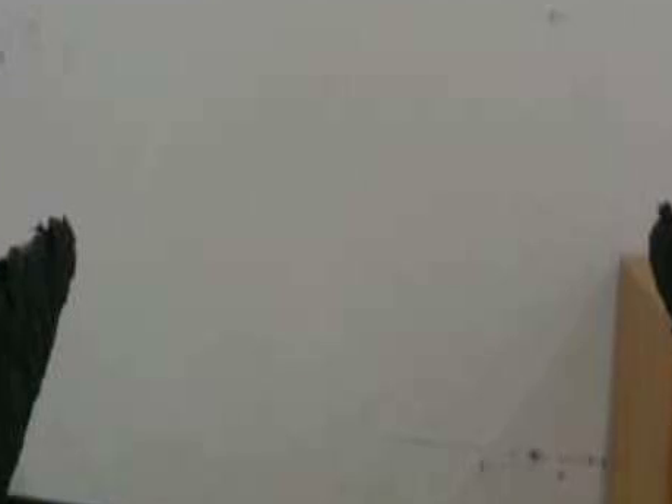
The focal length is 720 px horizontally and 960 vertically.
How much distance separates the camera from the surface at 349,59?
Roughly 105cm.
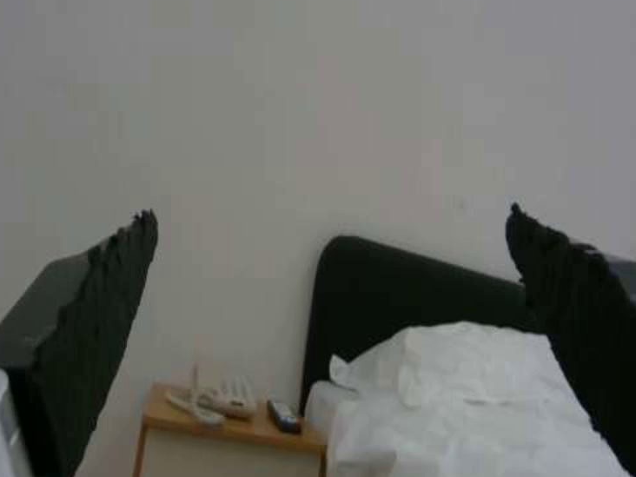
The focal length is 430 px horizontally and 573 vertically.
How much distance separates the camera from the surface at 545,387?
Roughly 93cm.
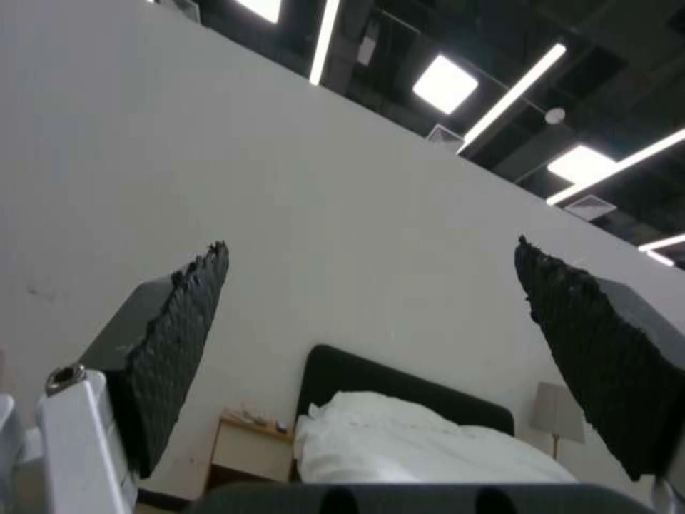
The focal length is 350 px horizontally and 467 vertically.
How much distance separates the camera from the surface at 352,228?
Roughly 233cm.
